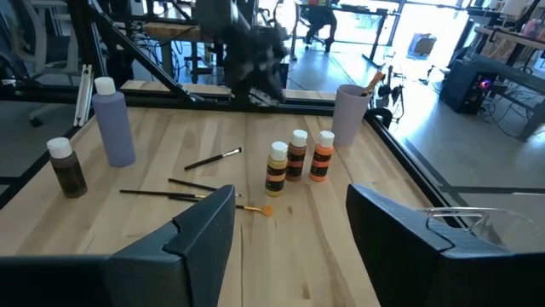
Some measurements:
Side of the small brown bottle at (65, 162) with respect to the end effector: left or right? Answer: Left.
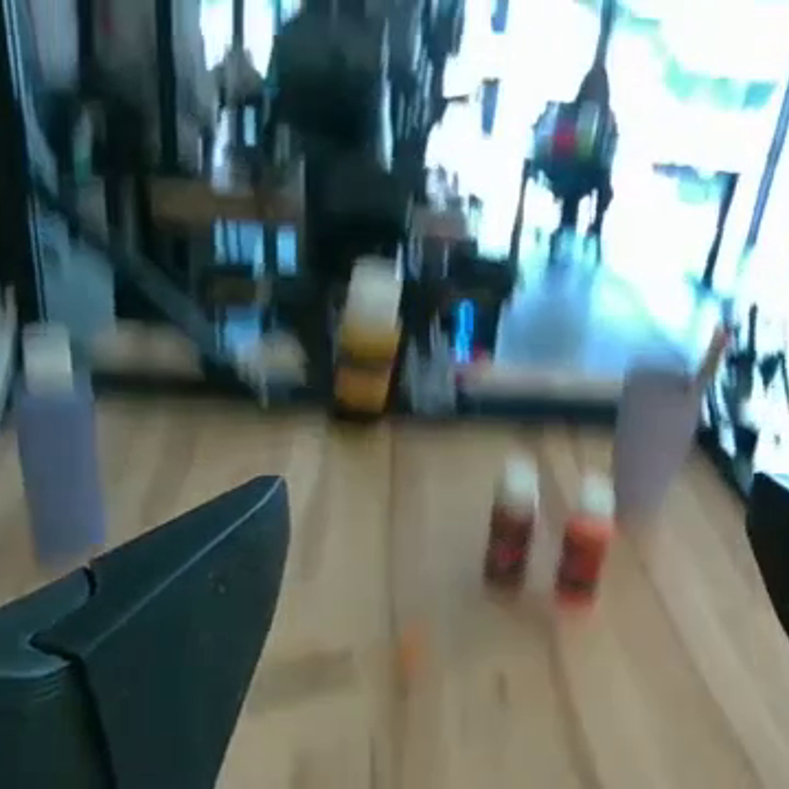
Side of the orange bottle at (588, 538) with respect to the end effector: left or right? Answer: Right.
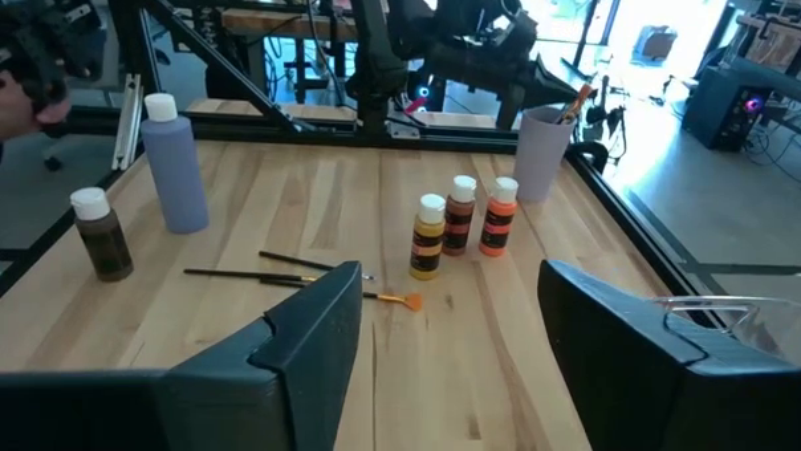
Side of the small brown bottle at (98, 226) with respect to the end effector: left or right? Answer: Left.
